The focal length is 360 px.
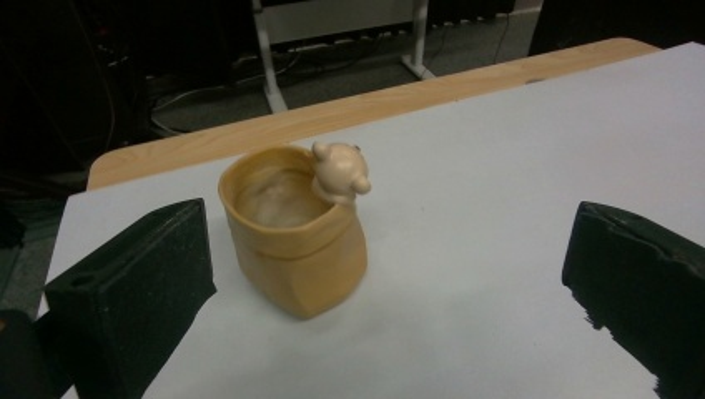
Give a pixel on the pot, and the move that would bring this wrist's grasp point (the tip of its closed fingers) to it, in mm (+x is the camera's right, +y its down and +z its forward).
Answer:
(293,236), offset (-39, 11, 65)

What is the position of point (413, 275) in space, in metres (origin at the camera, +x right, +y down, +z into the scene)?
(0.041, 0.051, 0.247)

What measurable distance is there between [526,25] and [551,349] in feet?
8.306

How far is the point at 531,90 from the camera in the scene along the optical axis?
0.430m

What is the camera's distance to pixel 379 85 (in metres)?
1.730

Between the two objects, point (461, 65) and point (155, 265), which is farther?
point (461, 65)

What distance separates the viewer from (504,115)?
391mm

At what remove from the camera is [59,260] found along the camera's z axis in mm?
267

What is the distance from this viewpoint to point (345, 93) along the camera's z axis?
168.0 cm

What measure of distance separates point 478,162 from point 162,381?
293mm

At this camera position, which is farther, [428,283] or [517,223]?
[517,223]

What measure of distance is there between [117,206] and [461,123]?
13.23 inches

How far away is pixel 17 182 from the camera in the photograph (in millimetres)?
1063

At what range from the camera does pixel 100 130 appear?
3.850 feet

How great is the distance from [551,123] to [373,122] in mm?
186

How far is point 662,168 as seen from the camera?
1.045 feet

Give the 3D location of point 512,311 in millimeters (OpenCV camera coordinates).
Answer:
(100, 70, 225)

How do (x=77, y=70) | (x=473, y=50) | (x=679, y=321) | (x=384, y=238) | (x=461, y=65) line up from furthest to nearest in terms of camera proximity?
(x=473, y=50) → (x=461, y=65) → (x=77, y=70) → (x=384, y=238) → (x=679, y=321)
